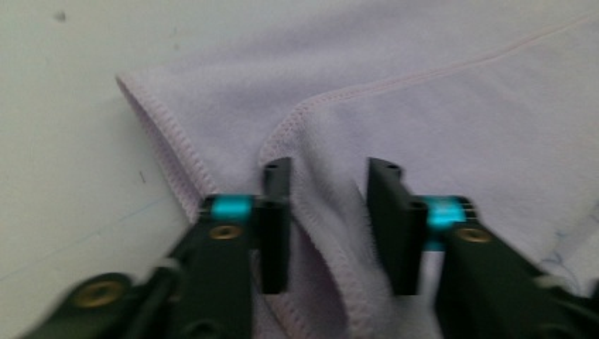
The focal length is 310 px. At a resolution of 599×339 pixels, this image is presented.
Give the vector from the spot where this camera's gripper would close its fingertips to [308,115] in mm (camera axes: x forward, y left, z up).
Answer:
(5, 6, 28)

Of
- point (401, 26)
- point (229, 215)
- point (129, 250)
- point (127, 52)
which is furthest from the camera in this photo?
point (401, 26)

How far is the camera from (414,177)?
0.117m

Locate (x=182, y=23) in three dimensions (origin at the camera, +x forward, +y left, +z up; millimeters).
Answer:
(159, 61, 76)

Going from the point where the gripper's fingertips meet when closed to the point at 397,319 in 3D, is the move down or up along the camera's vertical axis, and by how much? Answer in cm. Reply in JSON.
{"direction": "down", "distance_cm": 3.4}

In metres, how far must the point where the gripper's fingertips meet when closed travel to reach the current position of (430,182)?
0.040

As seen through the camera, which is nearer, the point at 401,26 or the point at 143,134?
the point at 143,134

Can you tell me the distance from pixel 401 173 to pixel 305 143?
0.036 m

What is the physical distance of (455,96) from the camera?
0.159 metres

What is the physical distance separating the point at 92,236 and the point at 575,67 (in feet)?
0.868

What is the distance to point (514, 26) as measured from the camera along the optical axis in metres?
0.198

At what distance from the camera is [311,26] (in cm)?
16.6

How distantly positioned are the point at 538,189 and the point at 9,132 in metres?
0.209

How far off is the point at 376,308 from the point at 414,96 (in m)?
0.106

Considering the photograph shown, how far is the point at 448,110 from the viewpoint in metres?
0.149

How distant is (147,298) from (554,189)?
0.148m

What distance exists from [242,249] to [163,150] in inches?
2.13

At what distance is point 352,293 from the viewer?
0.269 feet

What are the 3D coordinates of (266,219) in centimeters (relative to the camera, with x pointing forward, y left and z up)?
(7.3, 0.8, -1.2)

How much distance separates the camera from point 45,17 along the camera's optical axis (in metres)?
0.148

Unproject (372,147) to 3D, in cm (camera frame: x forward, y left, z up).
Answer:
(12.1, -2.9, 0.9)

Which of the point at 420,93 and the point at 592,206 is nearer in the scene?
the point at 592,206

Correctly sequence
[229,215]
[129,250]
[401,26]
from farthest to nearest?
[401,26], [129,250], [229,215]

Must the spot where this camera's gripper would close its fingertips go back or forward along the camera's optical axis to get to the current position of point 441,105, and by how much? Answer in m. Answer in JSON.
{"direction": "forward", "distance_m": 0.038}

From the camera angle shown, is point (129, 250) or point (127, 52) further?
point (127, 52)

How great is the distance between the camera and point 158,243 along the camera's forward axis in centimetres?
10.6

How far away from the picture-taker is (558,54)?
0.618ft
